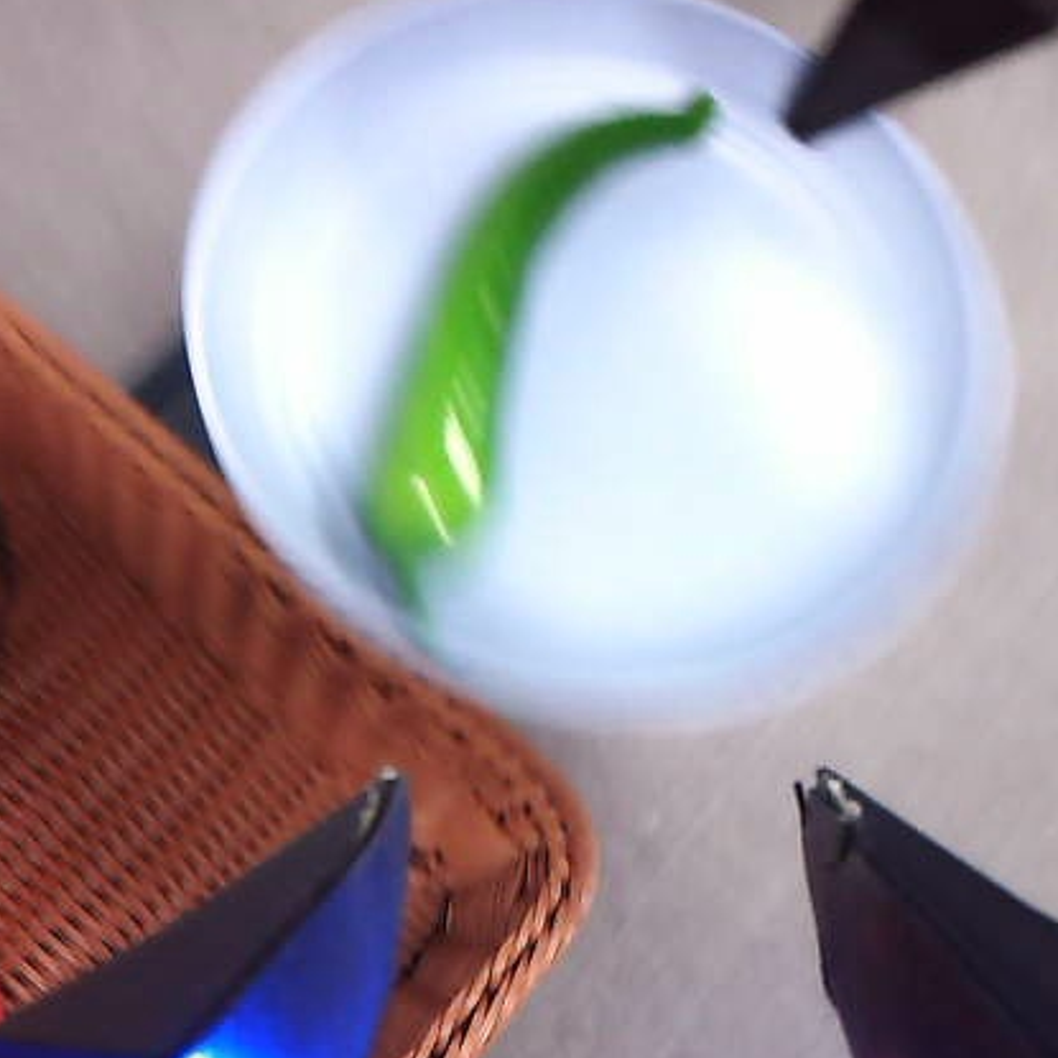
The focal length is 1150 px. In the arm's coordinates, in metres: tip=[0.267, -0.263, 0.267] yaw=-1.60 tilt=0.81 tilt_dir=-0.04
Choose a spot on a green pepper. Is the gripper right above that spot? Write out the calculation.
Green pepper: at (434, 467)
Spot straight below the gripper: (611, 1041)
Offset right in the picture ≈ -0.036 m
Offset up in the picture ≈ 0.101 m
Picture right, in the arm's axes = (cos(yaw), sin(yaw)) = (cos(-1.60), sin(-1.60)) = (-0.029, -1.000)
Picture up, in the arm's axes = (-sin(yaw), cos(yaw)) = (1.000, -0.029)
Move = offset right × picture right + offset up × picture up = -0.036 × (-0.029, -1.000) + 0.101 × (1.000, -0.029) = (0.102, 0.033) m
New position = tip + move = (0.267, -0.263) + (0.102, 0.033) = (0.369, -0.230) m
Length of the move = √(0.102² + 0.033²) = 0.107 m
Lined up (within 0.02 m)? 0.107 ≥ 0.02, so no
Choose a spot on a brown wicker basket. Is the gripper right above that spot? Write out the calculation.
Brown wicker basket: at (174, 715)
Spot straight below the gripper: (611, 1041)
Offset right in the picture ≈ -0.138 m
Offset up in the picture ≈ 0.097 m
Picture right, in the arm's axes = (cos(yaw), sin(yaw)) = (cos(-1.60), sin(-1.60)) = (-0.029, -1.000)
Picture up, in the arm's axes = (-sin(yaw), cos(yaw)) = (1.000, -0.029)
Move = offset right × picture right + offset up × picture up = -0.138 × (-0.029, -1.000) + 0.097 × (1.000, -0.029) = (0.101, 0.135) m
New position = tip + move = (0.267, -0.263) + (0.101, 0.135) = (0.368, -0.128) m
Length of the move = √(0.101² + 0.135²) = 0.169 m
Lined up (within 0.02 m)? 0.169 ≥ 0.02, so no
